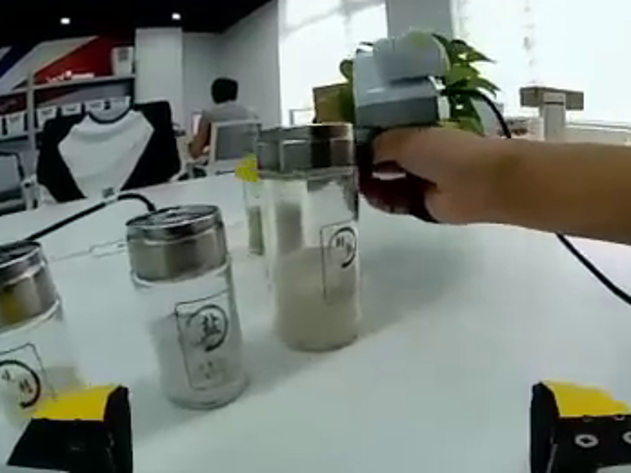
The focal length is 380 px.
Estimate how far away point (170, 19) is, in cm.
428.5
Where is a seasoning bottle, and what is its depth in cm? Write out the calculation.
Position in the image: (304, 161)
Edge pixels: (304, 127), (320, 350)
Size in pixels = sqrt((320 - 304)^2 + (350 - 127)^2) = 224 px
Physical size: about 12.0 cm
Distance from the camera = focal length * physical size / size in pixels = 380 * 12.0 / 224 = 20.4 cm
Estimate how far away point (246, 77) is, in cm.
464.4
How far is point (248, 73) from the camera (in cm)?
459.3
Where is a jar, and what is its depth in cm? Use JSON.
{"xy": [179, 251], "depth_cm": 14.4}
